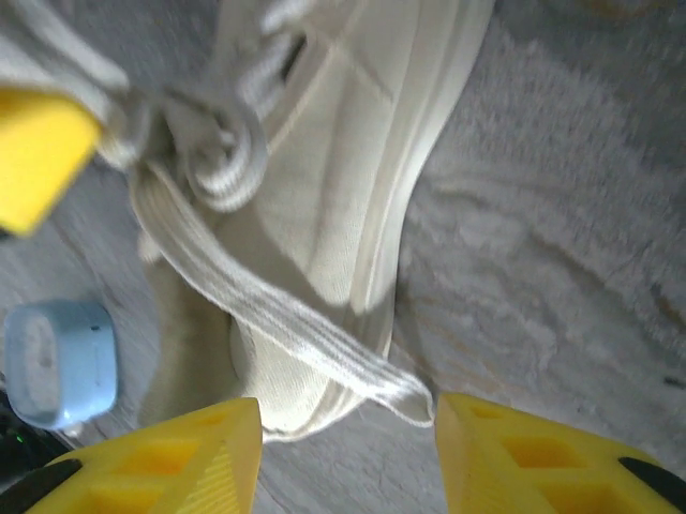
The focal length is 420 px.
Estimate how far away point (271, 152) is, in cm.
12.4
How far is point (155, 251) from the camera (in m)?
0.14
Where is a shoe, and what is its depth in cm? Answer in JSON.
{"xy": [323, 99], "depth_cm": 12.2}
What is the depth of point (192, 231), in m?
0.12
